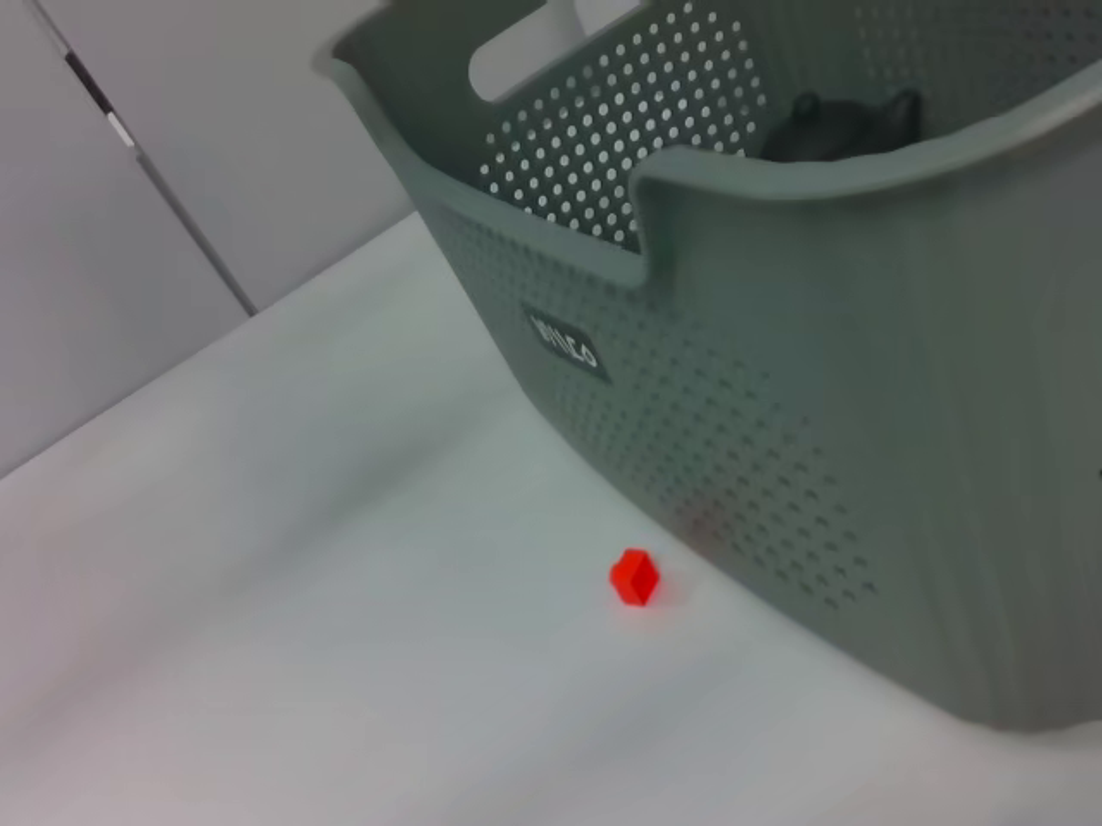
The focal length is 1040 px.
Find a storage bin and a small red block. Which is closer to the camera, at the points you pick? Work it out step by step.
Storage bin: pixel (829, 365), depth ≈ 22.2 cm
Small red block: pixel (632, 575), depth ≈ 38.7 cm
Compare the depths: 22.2 < 38.7
Closer: storage bin
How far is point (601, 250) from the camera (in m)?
0.276
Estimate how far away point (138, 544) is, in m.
0.583
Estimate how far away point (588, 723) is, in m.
0.366
